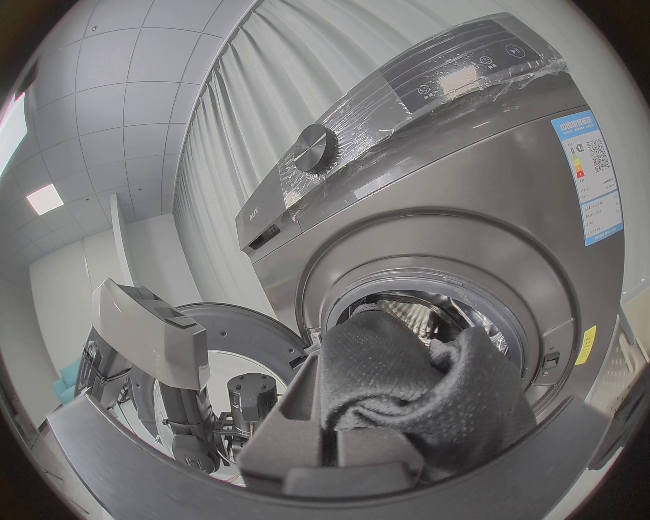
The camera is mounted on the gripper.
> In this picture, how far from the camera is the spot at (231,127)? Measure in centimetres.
108.6 cm
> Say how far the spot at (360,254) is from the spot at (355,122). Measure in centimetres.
15.6 cm
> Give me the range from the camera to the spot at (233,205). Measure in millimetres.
1334 mm
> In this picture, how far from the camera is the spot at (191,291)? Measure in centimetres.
323.2 cm
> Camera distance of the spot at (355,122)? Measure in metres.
0.155 m
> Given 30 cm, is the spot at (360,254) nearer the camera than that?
yep
